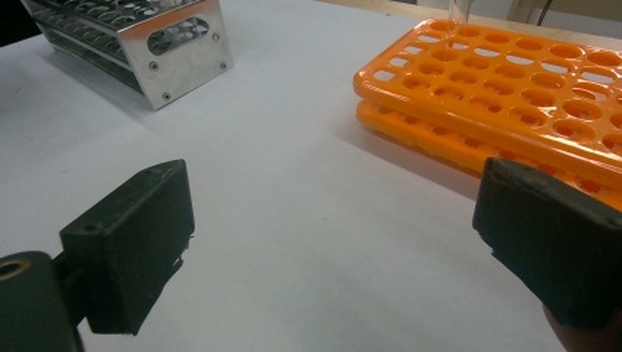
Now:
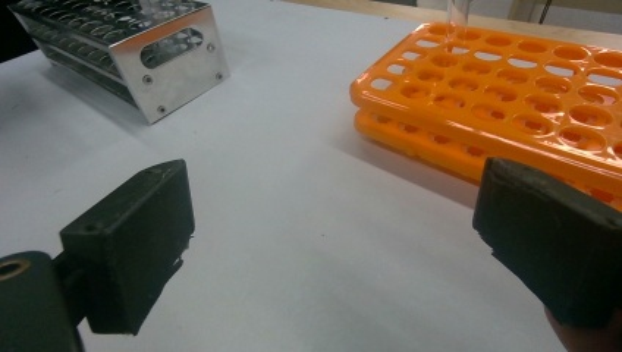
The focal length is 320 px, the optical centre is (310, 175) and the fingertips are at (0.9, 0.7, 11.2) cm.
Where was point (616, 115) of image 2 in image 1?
[606, 110]
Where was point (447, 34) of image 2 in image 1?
[448, 30]
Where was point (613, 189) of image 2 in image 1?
[606, 181]
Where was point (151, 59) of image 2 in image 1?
[157, 46]
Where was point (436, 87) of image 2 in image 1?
[437, 79]
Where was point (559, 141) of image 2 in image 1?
[553, 133]
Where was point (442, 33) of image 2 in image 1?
[443, 29]
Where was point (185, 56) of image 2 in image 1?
[191, 44]
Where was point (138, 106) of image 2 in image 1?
[144, 92]
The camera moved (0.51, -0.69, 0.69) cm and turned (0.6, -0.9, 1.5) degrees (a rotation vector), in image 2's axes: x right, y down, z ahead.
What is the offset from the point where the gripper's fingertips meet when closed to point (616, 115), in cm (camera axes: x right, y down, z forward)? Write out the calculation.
In image 1: (606, 110)
Lens distortion: small
Corrected for the turn = (606, 110) rotated by (-0.6, 0.9, -1.5) degrees = (613, 105)
Disparity in y = 105 − 115 = -10 px
Pixels from centre = 105 − 175 = -70 px
Depth = (focal length × move down − pixels from centre × move ahead) / disparity = (320 × (-0.69) − (-70) × 0.69) / (-10) = (-220.8 − (-48.3)) / (-10) = -172.5 / (-10) = 17.2 cm
Right of the camera ≈ 16.6 cm
Down from the camera ≈ -3.3 cm
From the fingertips = (right, down, depth) − fingertips = (16.6, -3.3, 17.2) − (0.9, 0.7, 11.2) = (15.7, -4.0, 6.0) cm
Between the fingers? no
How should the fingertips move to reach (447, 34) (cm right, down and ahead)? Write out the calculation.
In image 1: (448, 30)
Lens distortion: small
Corrected for the turn = (448, 30) rotated by (-0.6, 0.9, -1.5) degrees = (450, 29)
Disparity in y = 29 − 34 = -5 px, too small to triangulate
Depth ≈ 24.7 cm
Right of the camera ≈ 10.7 cm
Down from the camera ≈ -11.0 cm
From the fingertips = (right, down, depth) − fingertips = (10.7, -11.0, 24.7) − (0.9, 0.7, 11.2) = (9.8, -11.7, 13.5) cm
Between the fingers? no
